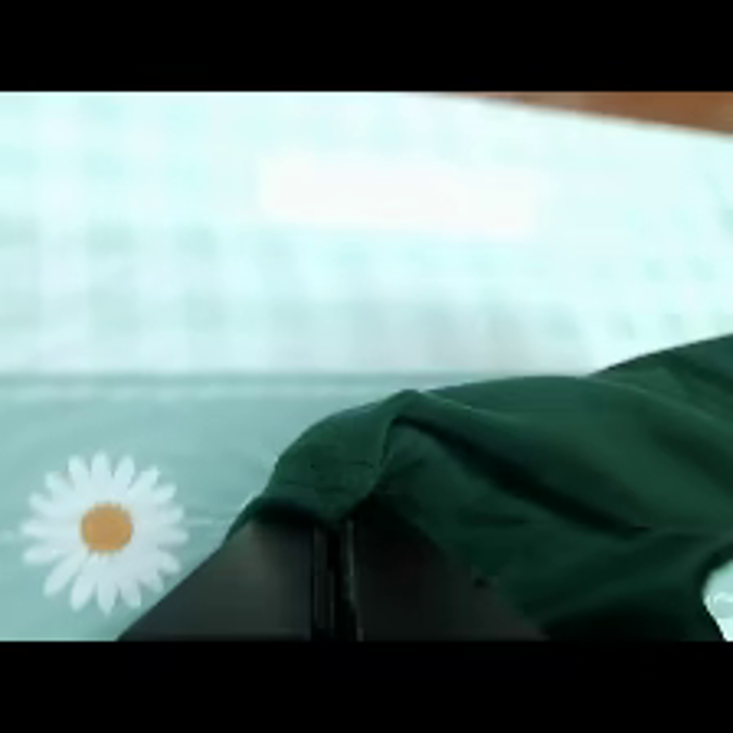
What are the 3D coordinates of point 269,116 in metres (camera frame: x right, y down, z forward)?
(-0.073, -0.269, 0.803)

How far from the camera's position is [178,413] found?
0.631m

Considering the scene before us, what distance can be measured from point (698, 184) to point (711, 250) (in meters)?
0.102

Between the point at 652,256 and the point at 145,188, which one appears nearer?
the point at 145,188

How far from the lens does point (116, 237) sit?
26.74 inches

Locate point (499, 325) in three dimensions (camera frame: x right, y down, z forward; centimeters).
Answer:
(15.9, -5.4, 79.5)

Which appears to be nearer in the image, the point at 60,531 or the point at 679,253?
the point at 60,531

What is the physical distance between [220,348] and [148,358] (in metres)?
0.062

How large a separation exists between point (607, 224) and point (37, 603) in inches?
28.59

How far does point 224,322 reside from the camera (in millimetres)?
680

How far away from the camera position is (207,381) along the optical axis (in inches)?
25.70

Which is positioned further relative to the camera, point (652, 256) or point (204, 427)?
point (652, 256)

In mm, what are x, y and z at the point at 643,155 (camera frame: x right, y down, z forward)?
(384, -285, 999)

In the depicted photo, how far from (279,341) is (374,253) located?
0.493ft

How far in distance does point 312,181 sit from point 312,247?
0.080 meters

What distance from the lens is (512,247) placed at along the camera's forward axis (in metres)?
0.846

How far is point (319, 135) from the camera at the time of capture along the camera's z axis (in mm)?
816

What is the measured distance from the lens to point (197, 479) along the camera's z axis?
24.19 inches

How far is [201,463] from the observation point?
621 mm

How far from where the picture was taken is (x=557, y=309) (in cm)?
83.4

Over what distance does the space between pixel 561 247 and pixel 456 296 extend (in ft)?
0.548
